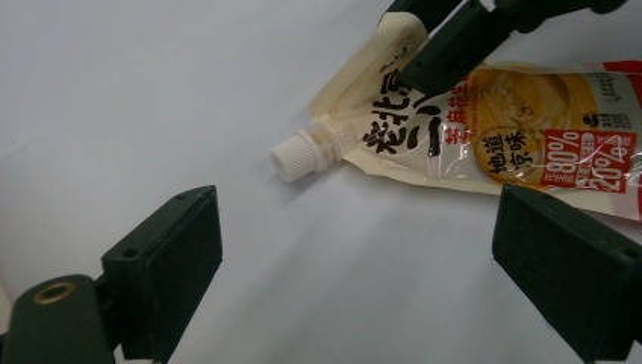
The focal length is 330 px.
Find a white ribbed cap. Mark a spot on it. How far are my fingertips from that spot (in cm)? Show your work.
Where the fingertips would meet: pixel (349, 204), depth: about 11.4 cm
White ribbed cap: pixel (296, 155), depth: about 14.2 cm
Forward = object depth - fingertip depth = 14.2 - 11.4 = 2.8 cm
Right of the fingertips: about -2.0 cm
Down from the fingertips: about -1.9 cm
Straight-line distance = sqrt(forward^2 + right^2 + down^2) = sqrt(2.8^2 + (-2.0)^2 + (-1.9)^2) = 3.9 cm
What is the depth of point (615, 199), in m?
0.129
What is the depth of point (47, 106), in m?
0.190
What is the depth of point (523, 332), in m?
0.114
